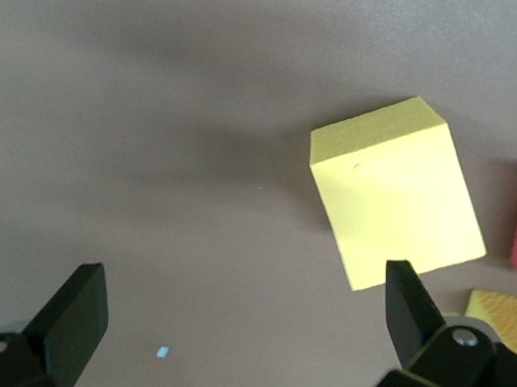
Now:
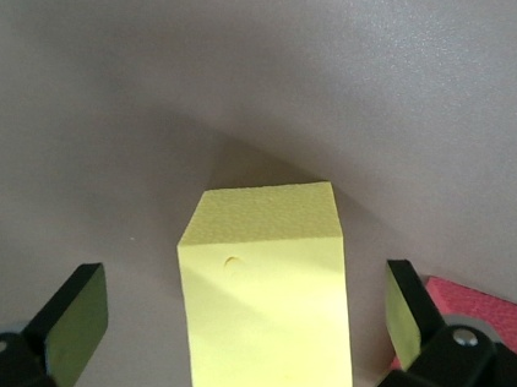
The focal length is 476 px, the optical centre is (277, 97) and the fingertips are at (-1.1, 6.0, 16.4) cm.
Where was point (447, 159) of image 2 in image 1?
out of view
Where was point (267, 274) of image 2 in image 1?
[391, 169]
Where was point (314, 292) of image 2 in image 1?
[434, 173]
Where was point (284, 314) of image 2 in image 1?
[413, 198]
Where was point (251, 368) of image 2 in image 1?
[395, 252]
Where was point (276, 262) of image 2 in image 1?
[395, 157]
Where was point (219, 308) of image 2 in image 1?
[357, 209]
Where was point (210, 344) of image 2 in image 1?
[356, 241]
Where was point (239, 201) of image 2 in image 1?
[345, 128]
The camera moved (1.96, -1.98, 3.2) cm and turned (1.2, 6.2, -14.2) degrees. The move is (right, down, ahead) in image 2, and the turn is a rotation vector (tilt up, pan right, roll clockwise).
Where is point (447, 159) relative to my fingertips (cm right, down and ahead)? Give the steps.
Same point in image 1: out of view, so can't triangulate
Depth by eye ~ 21.9 cm
Right of the camera = (x - centre x) * depth / focal length = (447 - 277) * 21.9 / 476 = 7.8 cm
Down from the camera = (y - centre y) * depth / focal length = (159 - 97) * 21.9 / 476 = 2.9 cm
Offset = (right, down, depth) - fingertips = (7.8, 2.9, 21.9) - (-1.1, 6.0, 16.4) = (8.9, -3.1, 5.5) cm
Between the fingers? no
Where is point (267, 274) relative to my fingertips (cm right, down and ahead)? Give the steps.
Same point in image 1: (391, 169)
Lens distortion: small
With the camera's turn undone = (391, 169) rotated by (-1.2, -6.2, 14.2) degrees = (317, 197)
Parallax in y = 197 - 274 = -77 px
Pixels from centre = 197 - 97 = 100 px
Depth = (focal length * move down - pixels from centre * move ahead) / parallax = (476 * (-1.98) - 100 * 3.2) / (-77) = (-942.48 - 320) / (-77) = -1262.48 / (-77) = 16.4 cm
Right of the camera = (x - centre x) * depth / focal length = (267 - 277) * 16.4 / 476 = -0.3 cm
Down from the camera = (y - centre y) * depth / focal length = (274 - 97) * 16.4 / 476 = 6.1 cm
Offset = (right, down, depth) - fingertips = (-0.3, 6.1, 16.4) - (-1.1, 6.0, 16.4) = (0.8, 0.1, 0.0) cm
Between the fingers? yes
